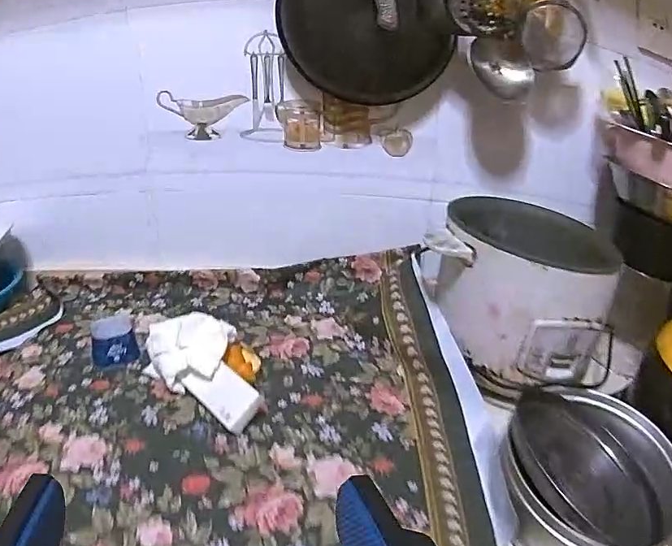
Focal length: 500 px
Where in the image can you see a white pot? If something is missing from the image, reply 'N/A'.
(527, 295)
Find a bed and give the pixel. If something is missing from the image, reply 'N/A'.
N/A
Locate a metal bowl and estimate the distance from the camera (millimetres). If something is missing from the image, reply 'N/A'.
(594, 483), 432 mm
